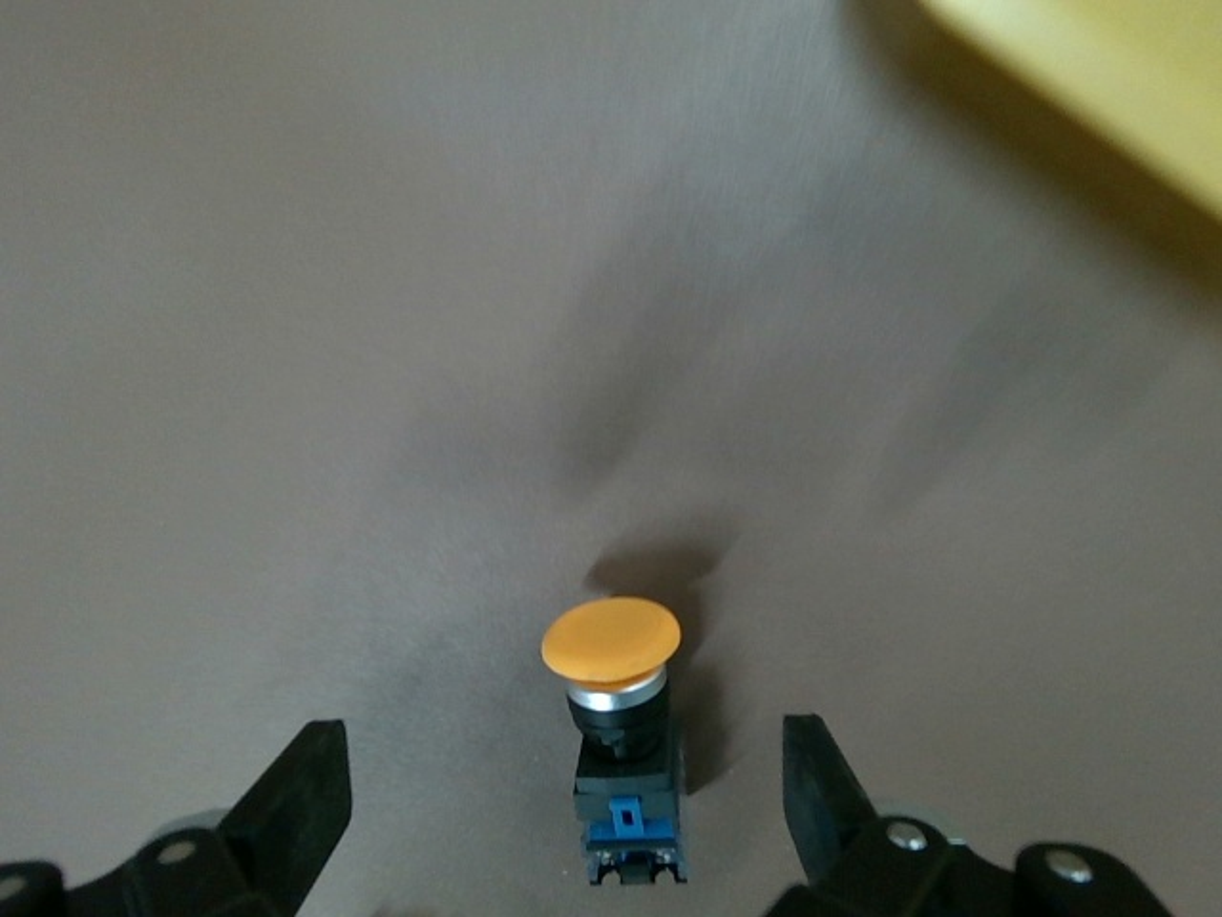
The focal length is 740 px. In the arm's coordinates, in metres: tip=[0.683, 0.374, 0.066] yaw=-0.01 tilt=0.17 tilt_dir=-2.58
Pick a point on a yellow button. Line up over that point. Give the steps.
Yellow button: pixel (608, 640)
Spot straight below the gripper: (584, 680)
Error right in the image ≈ 0.005 m
Error up in the image ≈ 0.005 m
Image right, in the arm's axes = (cos(yaw), sin(yaw)) = (cos(-0.01), sin(-0.01)) = (1.000, -0.010)
Image up, in the arm's axes = (-sin(yaw), cos(yaw)) = (0.010, 1.000)
Move = error right × image right + error up × image up = 0.005 × (1.000, -0.010) + 0.005 × (0.010, 1.000) = (0.005, 0.005) m
New position = tip + move = (0.683, 0.374) + (0.005, 0.005) = (0.688, 0.379) m
Length of the move = √(0.005² + 0.005²) = 0.007 m
Lined up before the move (within 0.02 m)? 0.007 < 0.02, so yes
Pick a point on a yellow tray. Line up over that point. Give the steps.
Yellow tray: pixel (1131, 67)
Spot straight below the gripper: (584, 680)
Error right in the image ≈ 0.131 m
Error up in the image ≈ 0.148 m
Image right, in the arm's axes = (cos(yaw), sin(yaw)) = (cos(-0.01), sin(-0.01)) = (1.000, -0.010)
Image up, in the arm's axes = (-sin(yaw), cos(yaw)) = (0.010, 1.000)
Move = error right × image right + error up × image up = 0.131 × (1.000, -0.010) + 0.148 × (0.010, 1.000) = (0.132, 0.147) m
New position = tip + move = (0.683, 0.374) + (0.132, 0.147) = (0.815, 0.521) m
Length of the move = √(0.132² + 0.147²) = 0.198 m
Lined up before the move (within 0.02 m)? 0.198 ≥ 0.02, so no
